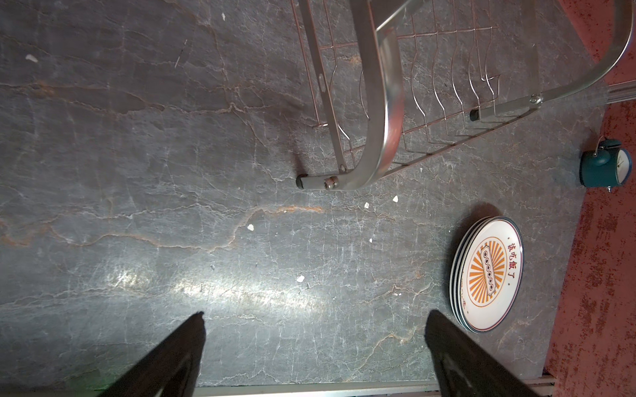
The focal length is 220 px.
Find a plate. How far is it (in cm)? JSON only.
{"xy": [491, 262], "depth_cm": 37.9}
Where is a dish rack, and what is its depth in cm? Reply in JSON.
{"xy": [416, 126], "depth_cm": 30.8}
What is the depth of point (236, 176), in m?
0.215
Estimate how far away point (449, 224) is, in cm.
35.3
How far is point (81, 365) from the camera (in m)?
0.176
